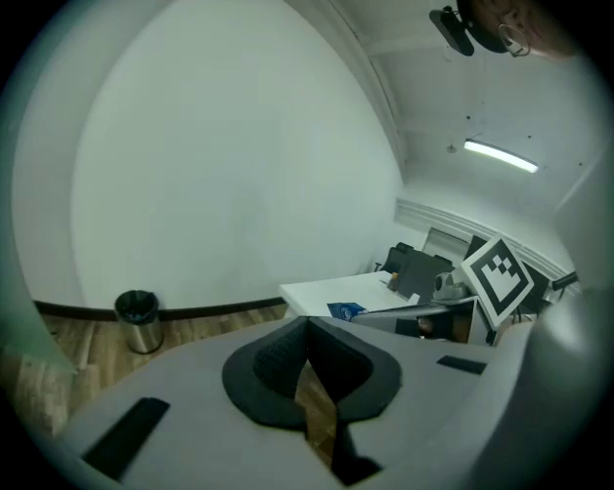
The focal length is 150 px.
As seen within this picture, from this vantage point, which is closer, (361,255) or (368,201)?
(368,201)

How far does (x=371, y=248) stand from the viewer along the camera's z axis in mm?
2622

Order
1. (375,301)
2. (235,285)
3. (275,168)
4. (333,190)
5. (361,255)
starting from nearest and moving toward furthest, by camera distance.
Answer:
(375,301)
(275,168)
(235,285)
(333,190)
(361,255)

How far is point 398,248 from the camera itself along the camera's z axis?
2.54m

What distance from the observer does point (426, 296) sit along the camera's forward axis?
56.8 centimetres

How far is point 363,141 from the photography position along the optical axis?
4.722 feet

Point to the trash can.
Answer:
(139, 323)

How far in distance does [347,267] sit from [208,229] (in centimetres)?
193.5

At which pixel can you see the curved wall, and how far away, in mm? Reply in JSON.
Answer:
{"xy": [237, 171], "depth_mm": 761}

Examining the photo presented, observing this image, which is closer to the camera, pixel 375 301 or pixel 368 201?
pixel 375 301

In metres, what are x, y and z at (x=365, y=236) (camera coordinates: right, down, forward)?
(0.928, -0.132, 2.263)

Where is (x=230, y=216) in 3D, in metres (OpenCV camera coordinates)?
(-0.472, -0.178, 0.840)

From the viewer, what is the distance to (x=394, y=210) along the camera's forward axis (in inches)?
116.36

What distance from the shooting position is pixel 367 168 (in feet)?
5.49

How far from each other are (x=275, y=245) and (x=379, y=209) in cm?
198.5

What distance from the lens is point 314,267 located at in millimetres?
1652

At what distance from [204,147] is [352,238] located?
6.120 ft

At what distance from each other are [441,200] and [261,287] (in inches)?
146.31

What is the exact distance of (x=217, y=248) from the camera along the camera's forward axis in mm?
852
